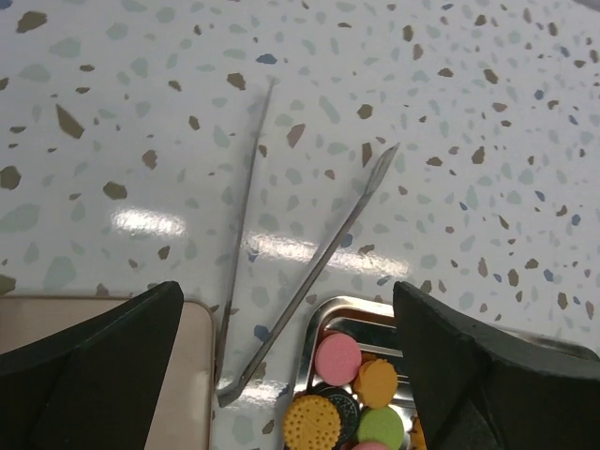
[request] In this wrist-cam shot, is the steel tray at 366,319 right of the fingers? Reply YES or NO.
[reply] YES
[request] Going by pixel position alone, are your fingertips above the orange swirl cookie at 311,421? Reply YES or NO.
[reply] YES
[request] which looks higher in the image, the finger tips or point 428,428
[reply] the finger tips
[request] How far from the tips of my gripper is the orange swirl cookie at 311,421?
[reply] 19.6 centimetres
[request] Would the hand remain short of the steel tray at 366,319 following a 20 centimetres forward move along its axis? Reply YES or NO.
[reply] NO
